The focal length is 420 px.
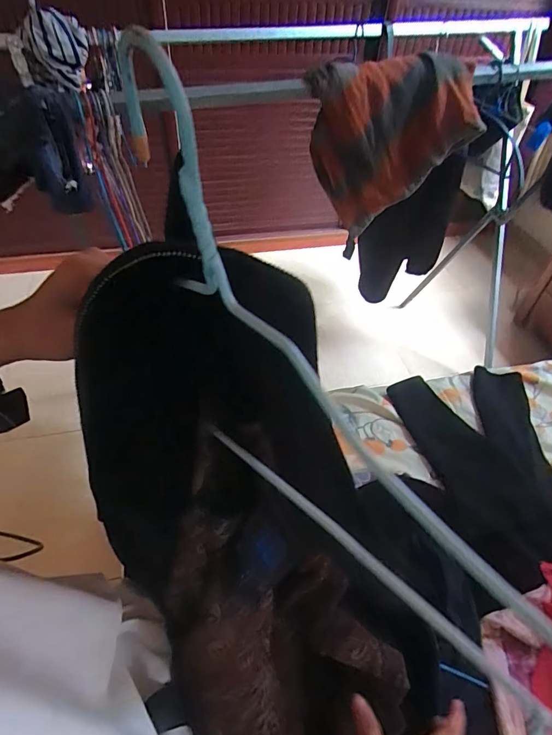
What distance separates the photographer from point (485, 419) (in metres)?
1.130

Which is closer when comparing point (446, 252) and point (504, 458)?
point (504, 458)

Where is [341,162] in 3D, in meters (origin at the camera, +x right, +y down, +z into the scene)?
(0.159, -0.493, 1.021)

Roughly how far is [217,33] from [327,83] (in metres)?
0.440

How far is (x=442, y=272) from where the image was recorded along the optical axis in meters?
2.258

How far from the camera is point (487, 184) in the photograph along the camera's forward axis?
71.13 inches

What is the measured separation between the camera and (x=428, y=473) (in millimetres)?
1008

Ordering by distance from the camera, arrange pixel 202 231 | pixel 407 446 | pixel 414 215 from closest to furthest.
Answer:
pixel 202 231 < pixel 407 446 < pixel 414 215

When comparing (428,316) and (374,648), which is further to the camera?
(428,316)

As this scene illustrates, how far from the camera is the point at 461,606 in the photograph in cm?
70.4

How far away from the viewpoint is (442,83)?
0.824m

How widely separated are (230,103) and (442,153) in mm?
459

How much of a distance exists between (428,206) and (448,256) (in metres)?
0.569

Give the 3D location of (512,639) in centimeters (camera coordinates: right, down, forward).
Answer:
(40.3, 46.2, 72.0)

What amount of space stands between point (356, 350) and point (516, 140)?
127.2 cm

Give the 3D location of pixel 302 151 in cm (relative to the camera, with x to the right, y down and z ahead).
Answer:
(6.2, -50.6, 99.1)

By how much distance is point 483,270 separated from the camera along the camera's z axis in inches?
87.30

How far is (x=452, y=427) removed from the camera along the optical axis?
1108 mm

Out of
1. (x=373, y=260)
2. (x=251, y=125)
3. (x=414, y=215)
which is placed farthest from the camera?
(x=373, y=260)

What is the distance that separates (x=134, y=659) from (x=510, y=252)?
8.282ft

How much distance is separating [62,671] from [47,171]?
68.0cm

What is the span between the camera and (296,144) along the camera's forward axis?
95.7 centimetres
